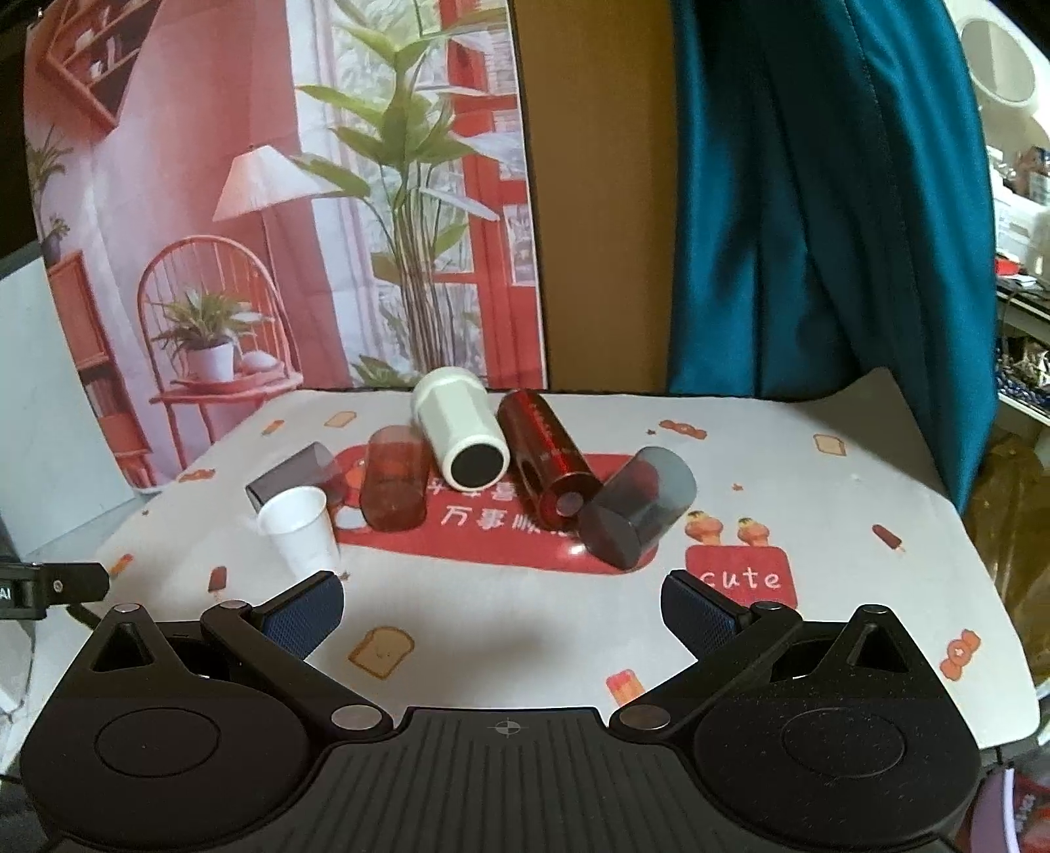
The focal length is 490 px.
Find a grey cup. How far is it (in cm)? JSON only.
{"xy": [640, 506], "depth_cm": 37.6}
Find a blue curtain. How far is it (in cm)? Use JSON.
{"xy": [821, 197], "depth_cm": 38.1}
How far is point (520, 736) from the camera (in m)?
0.054
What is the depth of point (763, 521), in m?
0.421
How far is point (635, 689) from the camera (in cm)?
30.0
